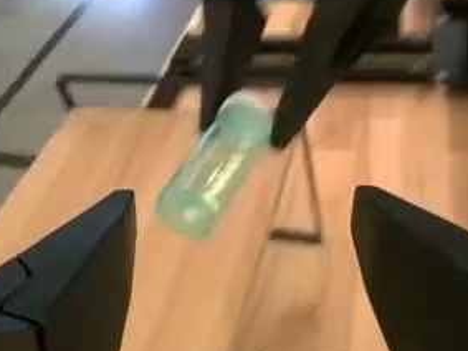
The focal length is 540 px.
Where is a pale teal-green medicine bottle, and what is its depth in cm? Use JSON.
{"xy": [197, 196], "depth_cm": 18.6}
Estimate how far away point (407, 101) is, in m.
0.580
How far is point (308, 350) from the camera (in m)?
0.406
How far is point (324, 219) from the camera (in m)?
0.493
